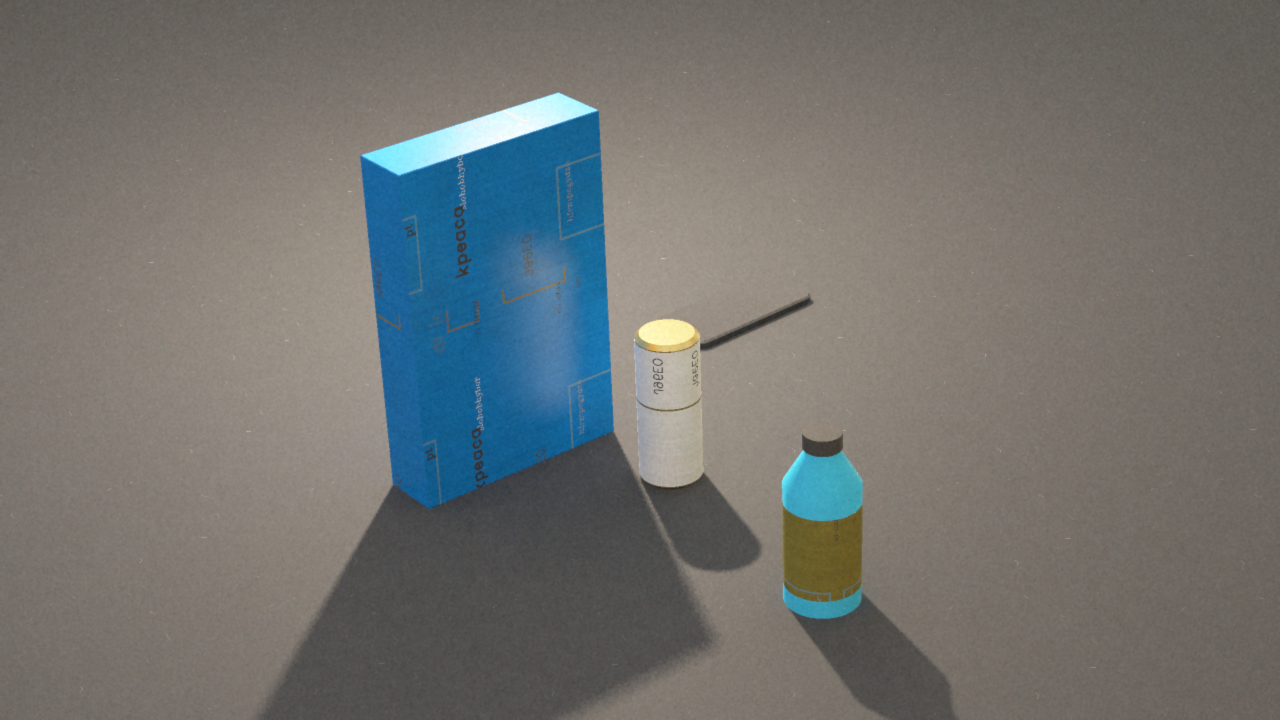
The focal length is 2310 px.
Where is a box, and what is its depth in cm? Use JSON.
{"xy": [490, 295], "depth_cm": 184.2}
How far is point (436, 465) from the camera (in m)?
1.869
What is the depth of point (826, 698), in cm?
163.5
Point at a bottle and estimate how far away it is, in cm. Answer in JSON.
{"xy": [822, 527], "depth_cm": 168.5}
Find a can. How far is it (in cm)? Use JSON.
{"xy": [669, 404], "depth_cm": 185.4}
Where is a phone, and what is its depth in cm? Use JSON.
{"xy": [739, 308], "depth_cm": 216.6}
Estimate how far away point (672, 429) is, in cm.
186.4
